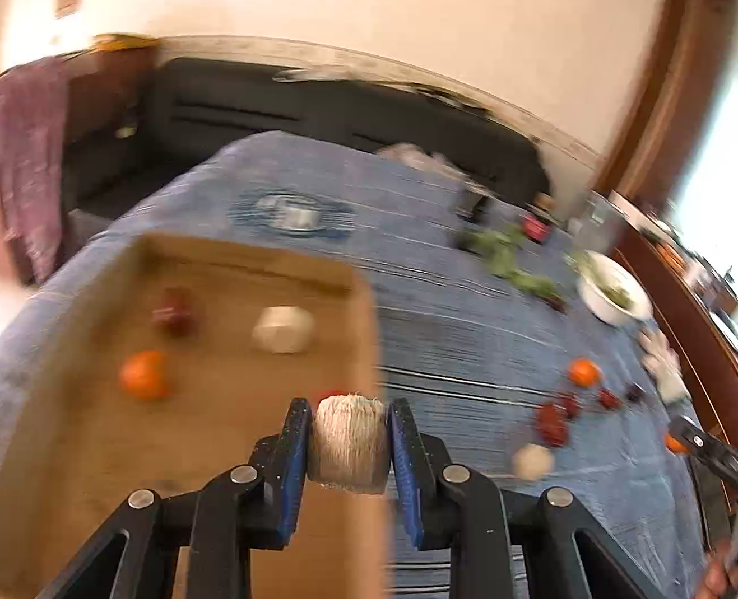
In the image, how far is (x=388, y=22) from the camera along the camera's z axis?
1140 mm

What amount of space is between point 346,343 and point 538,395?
0.19m

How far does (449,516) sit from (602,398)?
1.139 feet

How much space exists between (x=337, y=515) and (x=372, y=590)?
0.182ft

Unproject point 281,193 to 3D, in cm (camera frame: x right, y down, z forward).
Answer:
(-11.8, -14.6, 44.4)

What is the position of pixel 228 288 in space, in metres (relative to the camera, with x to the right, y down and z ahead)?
(-0.118, -0.011, 0.275)

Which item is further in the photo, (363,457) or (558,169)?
(558,169)

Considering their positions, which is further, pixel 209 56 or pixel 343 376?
pixel 209 56

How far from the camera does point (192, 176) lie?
410 mm

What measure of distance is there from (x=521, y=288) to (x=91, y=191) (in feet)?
4.39

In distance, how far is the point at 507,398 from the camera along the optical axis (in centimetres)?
28.2

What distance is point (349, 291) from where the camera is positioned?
0.30 metres

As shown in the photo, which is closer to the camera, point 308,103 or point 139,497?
point 139,497

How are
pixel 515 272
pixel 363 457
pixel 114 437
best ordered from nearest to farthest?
pixel 363 457 → pixel 114 437 → pixel 515 272

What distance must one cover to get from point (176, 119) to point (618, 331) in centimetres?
163.3

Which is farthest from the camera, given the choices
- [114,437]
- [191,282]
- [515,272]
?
[515,272]

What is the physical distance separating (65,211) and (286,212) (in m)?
1.11

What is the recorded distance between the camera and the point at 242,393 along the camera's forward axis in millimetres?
209

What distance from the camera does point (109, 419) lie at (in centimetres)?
16.0

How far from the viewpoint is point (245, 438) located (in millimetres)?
186

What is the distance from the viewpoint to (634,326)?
1.584 feet

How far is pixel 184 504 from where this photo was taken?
65mm

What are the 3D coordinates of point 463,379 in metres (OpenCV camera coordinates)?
(0.082, 0.068, 0.284)
